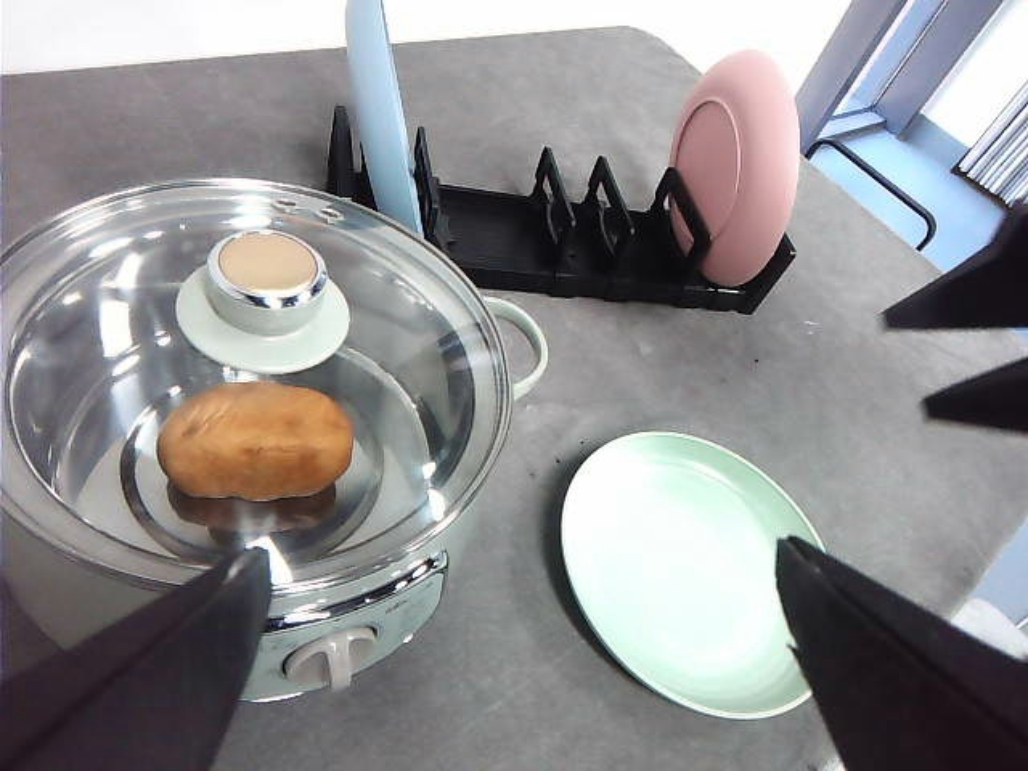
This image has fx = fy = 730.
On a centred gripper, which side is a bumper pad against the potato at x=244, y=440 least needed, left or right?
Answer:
right
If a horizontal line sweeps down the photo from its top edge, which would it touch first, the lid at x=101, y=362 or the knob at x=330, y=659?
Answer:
the lid
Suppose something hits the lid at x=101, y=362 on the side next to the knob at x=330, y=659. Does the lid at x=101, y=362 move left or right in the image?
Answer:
left
